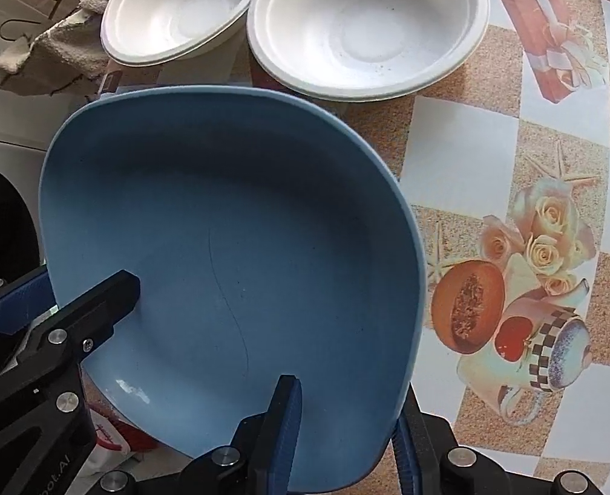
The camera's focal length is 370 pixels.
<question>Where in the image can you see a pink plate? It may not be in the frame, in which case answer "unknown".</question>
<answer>unknown</answer>
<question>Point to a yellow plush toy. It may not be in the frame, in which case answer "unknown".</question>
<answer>unknown</answer>
